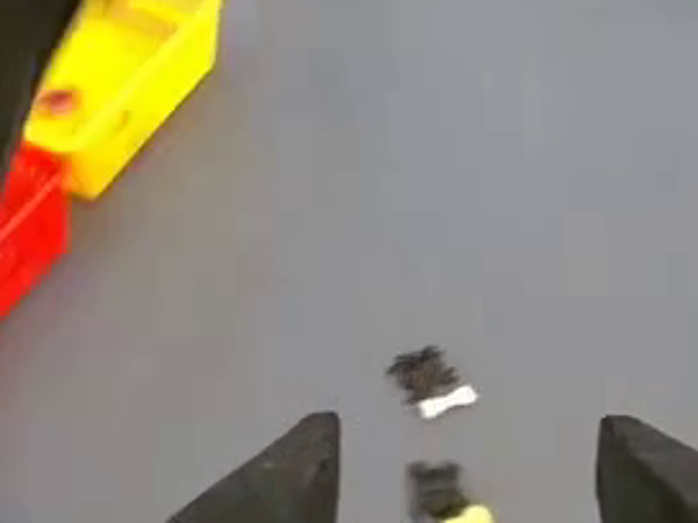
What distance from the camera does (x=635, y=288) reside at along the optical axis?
43.2cm

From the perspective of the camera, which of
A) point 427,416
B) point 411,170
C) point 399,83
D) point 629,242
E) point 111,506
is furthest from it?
point 399,83

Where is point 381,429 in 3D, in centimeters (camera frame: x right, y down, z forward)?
(1.5, 7.9, 38.5)

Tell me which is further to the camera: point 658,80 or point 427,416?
point 658,80

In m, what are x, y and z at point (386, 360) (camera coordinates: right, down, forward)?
(0.018, 0.049, 0.407)

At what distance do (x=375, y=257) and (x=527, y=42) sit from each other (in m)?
0.20

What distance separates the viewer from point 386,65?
1.739ft

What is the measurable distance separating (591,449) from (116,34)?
1.261ft

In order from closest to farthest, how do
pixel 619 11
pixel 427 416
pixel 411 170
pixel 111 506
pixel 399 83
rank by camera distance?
pixel 111 506, pixel 427 416, pixel 411 170, pixel 399 83, pixel 619 11

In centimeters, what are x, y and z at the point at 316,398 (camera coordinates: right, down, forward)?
(-1.5, 6.6, 39.5)

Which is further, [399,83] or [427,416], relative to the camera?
[399,83]

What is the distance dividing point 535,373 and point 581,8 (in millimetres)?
283

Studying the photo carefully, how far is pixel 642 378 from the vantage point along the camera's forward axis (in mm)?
401

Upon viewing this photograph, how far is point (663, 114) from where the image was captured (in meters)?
0.51

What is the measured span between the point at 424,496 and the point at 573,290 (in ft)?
0.46

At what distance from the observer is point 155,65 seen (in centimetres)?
45.6

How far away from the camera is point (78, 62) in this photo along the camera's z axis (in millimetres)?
527

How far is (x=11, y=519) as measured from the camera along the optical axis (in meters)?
0.36

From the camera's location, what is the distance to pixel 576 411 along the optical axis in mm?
390

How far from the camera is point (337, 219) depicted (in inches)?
18.06

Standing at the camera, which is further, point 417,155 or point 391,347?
point 417,155

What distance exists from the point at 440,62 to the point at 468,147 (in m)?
0.07

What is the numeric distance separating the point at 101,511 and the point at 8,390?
0.262 feet
